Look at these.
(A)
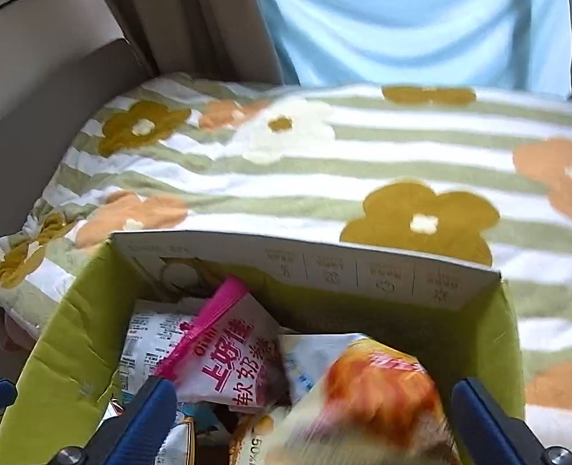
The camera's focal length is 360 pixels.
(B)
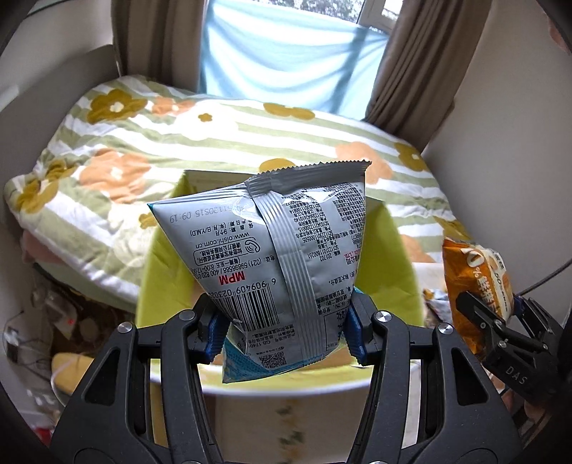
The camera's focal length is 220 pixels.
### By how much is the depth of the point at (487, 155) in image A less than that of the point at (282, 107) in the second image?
34.2 centimeters

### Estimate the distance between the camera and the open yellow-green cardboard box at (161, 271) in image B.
20.6 centimeters

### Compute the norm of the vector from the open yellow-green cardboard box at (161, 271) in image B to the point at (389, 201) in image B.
82.0 centimeters

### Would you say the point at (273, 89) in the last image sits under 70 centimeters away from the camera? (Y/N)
N

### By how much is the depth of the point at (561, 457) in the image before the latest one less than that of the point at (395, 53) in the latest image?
78.2 centimeters

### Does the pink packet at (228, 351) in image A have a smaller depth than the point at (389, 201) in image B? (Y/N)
Y

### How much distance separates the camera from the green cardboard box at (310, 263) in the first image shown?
22.6 centimeters

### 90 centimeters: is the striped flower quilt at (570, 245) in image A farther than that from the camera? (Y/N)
N

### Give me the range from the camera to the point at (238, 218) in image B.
8.5 centimeters

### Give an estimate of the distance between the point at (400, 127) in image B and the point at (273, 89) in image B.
86.3 centimeters

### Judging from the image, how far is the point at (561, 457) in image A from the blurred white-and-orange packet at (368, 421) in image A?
9.0 centimeters

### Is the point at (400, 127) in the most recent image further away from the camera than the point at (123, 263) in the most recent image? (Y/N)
Y

